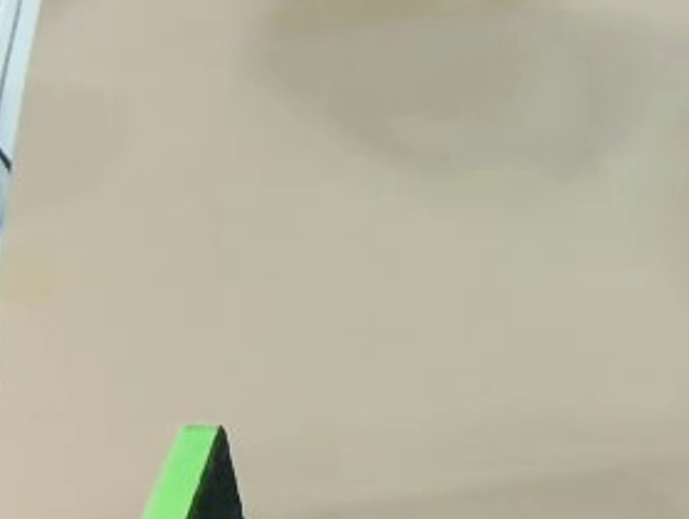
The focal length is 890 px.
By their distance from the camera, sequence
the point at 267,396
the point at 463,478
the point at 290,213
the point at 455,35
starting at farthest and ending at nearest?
the point at 455,35
the point at 290,213
the point at 267,396
the point at 463,478

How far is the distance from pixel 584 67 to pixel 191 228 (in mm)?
297

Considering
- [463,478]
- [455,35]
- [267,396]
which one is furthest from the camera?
[455,35]

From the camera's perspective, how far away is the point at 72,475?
541 mm

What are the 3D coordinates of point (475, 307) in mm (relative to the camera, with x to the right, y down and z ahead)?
(79, 30, 548)

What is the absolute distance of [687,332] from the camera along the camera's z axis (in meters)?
0.516

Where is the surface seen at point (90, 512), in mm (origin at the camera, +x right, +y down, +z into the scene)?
(-159, 156, 529)

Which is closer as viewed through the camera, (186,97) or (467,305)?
(467,305)

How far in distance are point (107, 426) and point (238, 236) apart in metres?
0.151

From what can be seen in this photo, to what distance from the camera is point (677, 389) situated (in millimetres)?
503

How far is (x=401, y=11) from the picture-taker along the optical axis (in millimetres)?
663

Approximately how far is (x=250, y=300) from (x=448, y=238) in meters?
0.132

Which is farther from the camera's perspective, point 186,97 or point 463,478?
point 186,97

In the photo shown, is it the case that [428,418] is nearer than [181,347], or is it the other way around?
[428,418]

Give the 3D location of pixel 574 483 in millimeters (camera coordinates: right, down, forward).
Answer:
(127, 128, 490)

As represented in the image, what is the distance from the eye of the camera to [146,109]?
0.658 m

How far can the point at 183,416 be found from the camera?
0.547 meters

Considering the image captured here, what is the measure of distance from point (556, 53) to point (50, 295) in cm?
39.6

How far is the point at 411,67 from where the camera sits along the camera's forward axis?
2.085 ft

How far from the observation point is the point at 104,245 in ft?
2.006

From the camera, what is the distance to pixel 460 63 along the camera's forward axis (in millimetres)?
632

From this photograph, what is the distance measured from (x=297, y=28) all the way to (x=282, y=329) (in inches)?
9.56

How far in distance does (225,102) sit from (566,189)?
0.831ft
